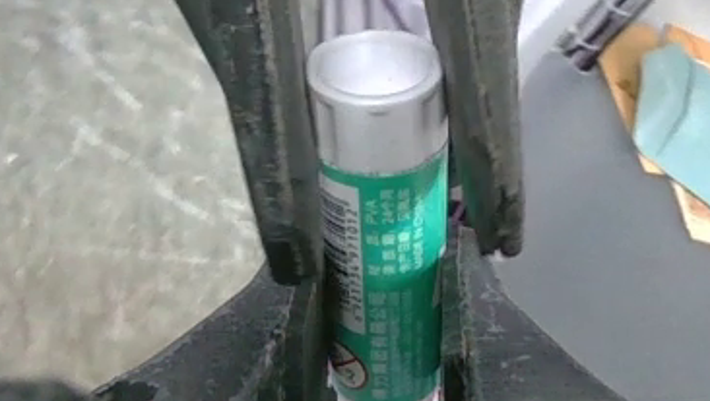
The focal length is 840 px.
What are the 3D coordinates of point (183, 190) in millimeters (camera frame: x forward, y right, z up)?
(599, -118, 8)

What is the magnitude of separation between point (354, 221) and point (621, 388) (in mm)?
595

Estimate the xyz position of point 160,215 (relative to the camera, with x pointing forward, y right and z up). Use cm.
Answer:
(58.0, -13.0, -0.9)

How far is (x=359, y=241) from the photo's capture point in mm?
118

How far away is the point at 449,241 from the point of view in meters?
0.131

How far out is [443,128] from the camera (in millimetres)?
111

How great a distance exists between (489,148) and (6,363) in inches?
17.88

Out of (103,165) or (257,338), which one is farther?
(103,165)

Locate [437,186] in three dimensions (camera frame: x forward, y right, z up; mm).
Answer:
(117, 12, 2)

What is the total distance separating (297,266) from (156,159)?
1.706 feet

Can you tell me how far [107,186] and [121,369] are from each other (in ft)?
0.425

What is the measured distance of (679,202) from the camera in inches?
32.44

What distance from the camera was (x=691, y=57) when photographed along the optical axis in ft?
3.223

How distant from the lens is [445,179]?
0.386 ft

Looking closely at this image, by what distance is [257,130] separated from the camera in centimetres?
9.1

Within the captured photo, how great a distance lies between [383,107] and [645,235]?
2.377 feet

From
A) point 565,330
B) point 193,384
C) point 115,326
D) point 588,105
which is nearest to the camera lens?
point 193,384

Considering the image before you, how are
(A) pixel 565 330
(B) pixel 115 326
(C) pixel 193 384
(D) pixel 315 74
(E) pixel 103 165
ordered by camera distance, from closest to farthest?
(C) pixel 193 384, (D) pixel 315 74, (B) pixel 115 326, (E) pixel 103 165, (A) pixel 565 330

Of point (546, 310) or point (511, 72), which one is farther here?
point (546, 310)

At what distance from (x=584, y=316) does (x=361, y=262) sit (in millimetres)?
596

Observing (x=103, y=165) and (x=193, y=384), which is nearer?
(x=193, y=384)

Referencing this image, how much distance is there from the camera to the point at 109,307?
0.529 metres

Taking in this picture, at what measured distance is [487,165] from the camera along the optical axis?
96mm
